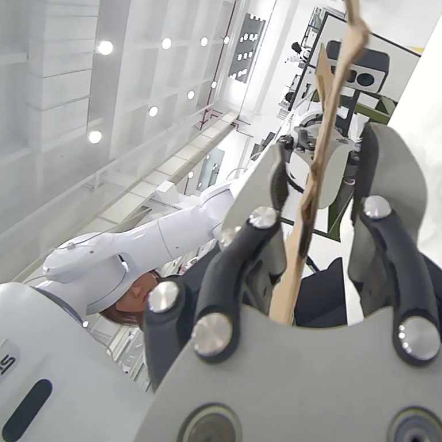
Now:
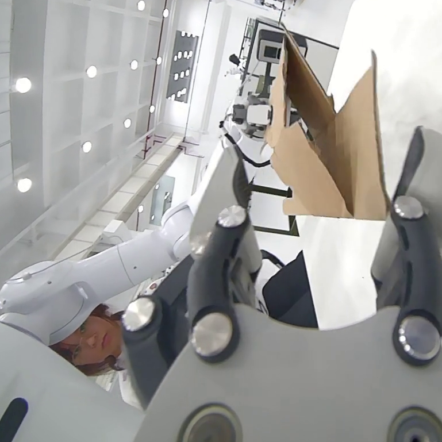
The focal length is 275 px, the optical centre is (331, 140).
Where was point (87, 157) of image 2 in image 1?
[152, 120]
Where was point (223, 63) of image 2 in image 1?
[285, 50]
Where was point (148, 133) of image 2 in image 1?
[207, 106]
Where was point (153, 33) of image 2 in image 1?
[225, 13]
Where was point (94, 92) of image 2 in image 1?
[166, 63]
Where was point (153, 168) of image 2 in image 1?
[207, 140]
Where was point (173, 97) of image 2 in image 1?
[234, 77]
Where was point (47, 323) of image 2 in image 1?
[86, 295]
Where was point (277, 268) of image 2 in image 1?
[311, 271]
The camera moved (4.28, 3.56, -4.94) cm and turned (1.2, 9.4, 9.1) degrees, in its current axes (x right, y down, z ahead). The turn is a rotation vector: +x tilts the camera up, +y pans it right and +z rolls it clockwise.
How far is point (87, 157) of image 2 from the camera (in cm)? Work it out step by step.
Same point in image 1: (152, 120)
Lens distortion: too large to triangulate
Estimated depth ≈ 473.5 cm
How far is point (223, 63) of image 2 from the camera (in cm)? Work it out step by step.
Same point in image 1: (285, 50)
Lens distortion: small
Corrected for the turn = (285, 50) rotated by (-1.2, -9.4, -9.1) degrees = (223, 65)
Disparity in y = 65 - 63 = 2 px, too small to triangulate
Estimated depth ≈ 558.0 cm
